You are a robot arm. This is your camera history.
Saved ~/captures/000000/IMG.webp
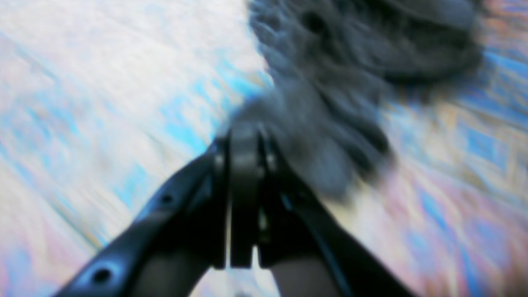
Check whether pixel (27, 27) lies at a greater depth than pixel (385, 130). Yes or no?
yes
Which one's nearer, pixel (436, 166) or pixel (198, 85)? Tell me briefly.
Of pixel (436, 166) and pixel (198, 85), nearest the camera position is pixel (436, 166).
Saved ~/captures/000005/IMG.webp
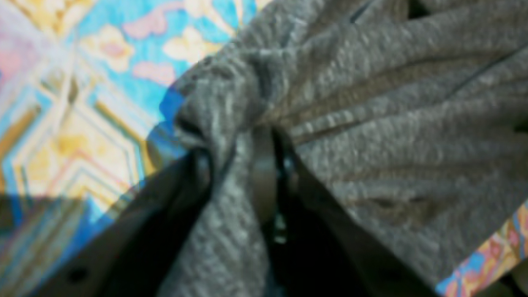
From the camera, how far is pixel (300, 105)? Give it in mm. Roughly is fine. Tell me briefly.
The depth of pixel (300, 105) is 137 millimeters.
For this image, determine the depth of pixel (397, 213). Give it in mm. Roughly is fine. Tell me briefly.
Relative to the camera, pixel (397, 213) sits at a depth of 162 millimeters.
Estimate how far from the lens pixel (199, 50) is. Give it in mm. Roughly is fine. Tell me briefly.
From where the picture was taken, pixel (199, 50) is about 137 millimeters away.
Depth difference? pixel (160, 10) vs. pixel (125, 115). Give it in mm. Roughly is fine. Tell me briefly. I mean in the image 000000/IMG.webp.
Compared with pixel (125, 115), pixel (160, 10) is farther from the lens by 107 millimeters.
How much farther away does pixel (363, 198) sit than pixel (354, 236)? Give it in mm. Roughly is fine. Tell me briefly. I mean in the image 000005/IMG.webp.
Depth-wise, pixel (363, 198) exceeds pixel (354, 236) by 76 millimeters.
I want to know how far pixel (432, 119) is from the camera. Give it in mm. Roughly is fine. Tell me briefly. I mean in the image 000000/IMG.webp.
The z-distance from the camera to pixel (432, 119) is 256 millimeters.
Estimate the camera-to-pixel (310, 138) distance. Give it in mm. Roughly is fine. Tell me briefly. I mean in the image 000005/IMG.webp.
Looking through the camera, pixel (310, 138) is about 142 millimeters away.
